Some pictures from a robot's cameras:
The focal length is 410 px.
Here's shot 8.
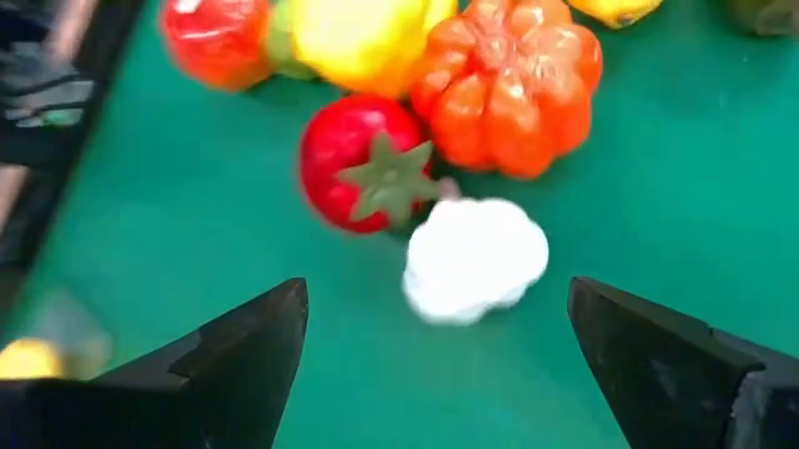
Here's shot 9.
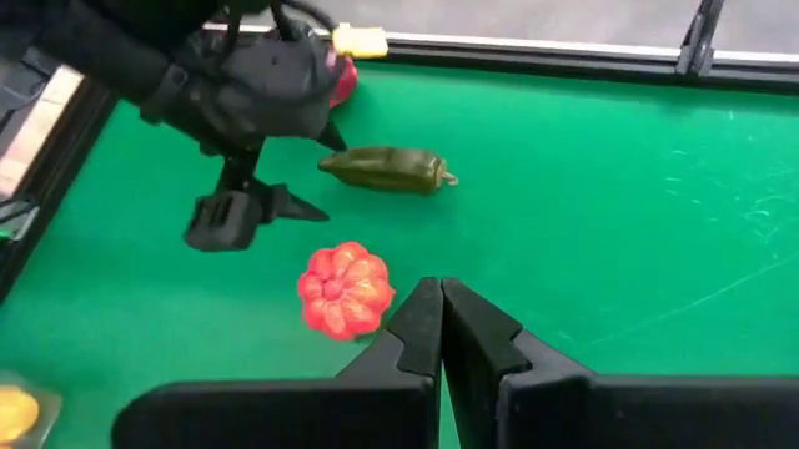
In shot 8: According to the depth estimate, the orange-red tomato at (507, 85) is 163 mm from the camera.
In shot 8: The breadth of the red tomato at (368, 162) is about 64 mm.
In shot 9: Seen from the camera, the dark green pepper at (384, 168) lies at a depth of 386 mm.
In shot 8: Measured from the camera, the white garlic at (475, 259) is 167 mm away.
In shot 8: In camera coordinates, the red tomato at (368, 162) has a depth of 182 mm.
